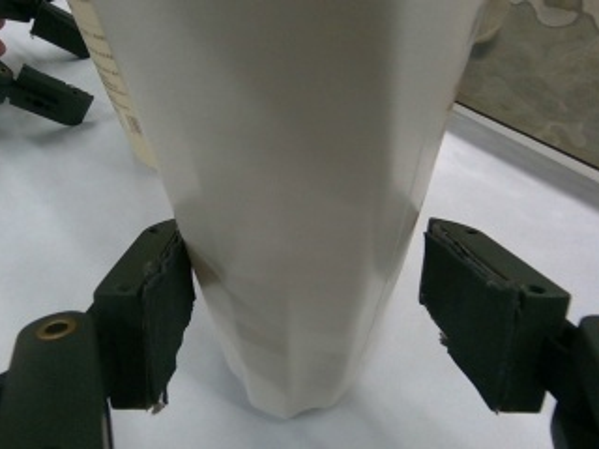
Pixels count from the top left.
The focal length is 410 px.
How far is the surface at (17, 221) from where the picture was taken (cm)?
Approximately 19.9 cm.
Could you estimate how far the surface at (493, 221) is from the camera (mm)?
Approximately 193 mm.
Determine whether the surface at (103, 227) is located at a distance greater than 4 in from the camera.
Yes.
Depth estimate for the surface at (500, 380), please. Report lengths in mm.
Approximately 75 mm.
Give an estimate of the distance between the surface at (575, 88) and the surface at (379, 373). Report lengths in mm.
Approximately 156 mm.
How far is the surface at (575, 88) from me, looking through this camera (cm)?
Approximately 19.2 cm.
